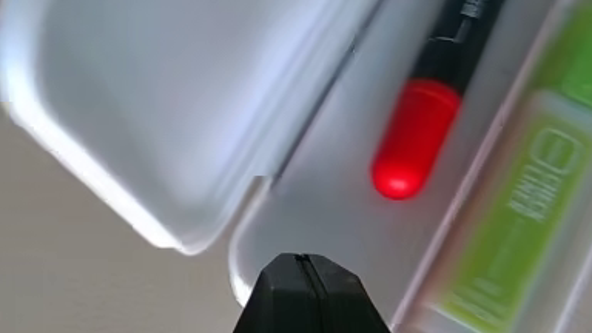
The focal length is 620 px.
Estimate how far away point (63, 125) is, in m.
0.113
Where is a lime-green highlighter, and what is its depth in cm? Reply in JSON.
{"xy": [589, 76], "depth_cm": 17.3}
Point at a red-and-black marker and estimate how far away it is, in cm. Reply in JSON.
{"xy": [429, 104], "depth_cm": 17.2}
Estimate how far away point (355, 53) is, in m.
0.187
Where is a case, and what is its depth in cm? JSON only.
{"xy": [205, 40], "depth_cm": 14.3}
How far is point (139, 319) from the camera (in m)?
0.175
